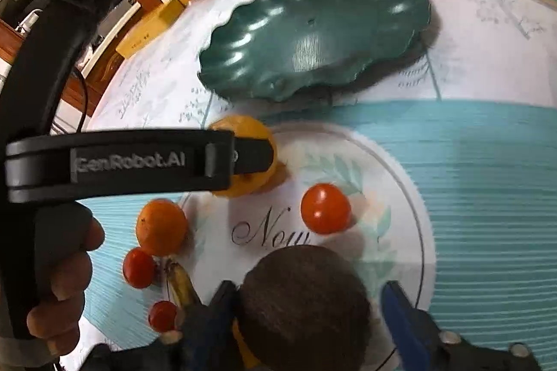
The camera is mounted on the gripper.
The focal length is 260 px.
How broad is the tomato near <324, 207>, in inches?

Around 1.1 inches, I'd say.

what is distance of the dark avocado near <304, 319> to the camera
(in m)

Close to 0.093 metres.

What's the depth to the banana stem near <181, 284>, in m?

Around 0.108 metres.

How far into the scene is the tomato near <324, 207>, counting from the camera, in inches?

Depth: 5.4 inches.

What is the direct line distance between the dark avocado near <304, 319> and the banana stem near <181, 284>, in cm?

They're about 6.0 centimetres apart.

